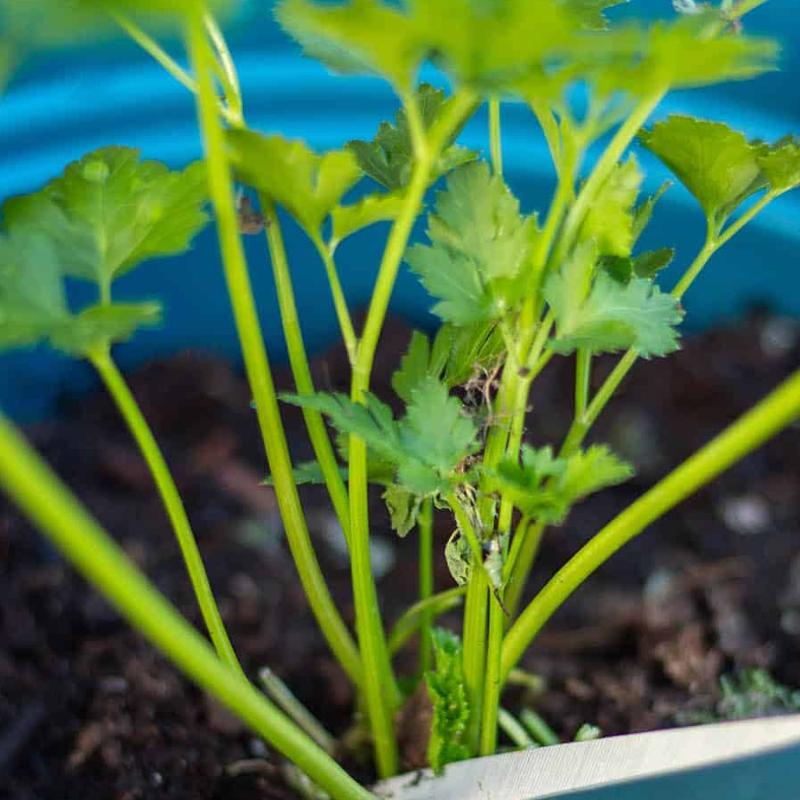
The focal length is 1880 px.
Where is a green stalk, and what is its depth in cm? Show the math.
Location: (359, 452)
Endpoints: (379, 769), (407, 97)
Size in pixels = sqrt((407 - 379)^2 + (769 - 97)^2) = 673 px
Actual size ≈ 11.1 cm
Distance from the camera = focal length * actual size / size in pixels = 1880 * 11.1 / 673 = 31.0 cm
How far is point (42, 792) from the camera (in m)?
0.368
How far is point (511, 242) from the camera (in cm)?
27.5
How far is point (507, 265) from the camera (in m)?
0.276
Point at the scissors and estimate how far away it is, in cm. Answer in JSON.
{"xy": [665, 799], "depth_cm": 27.7}
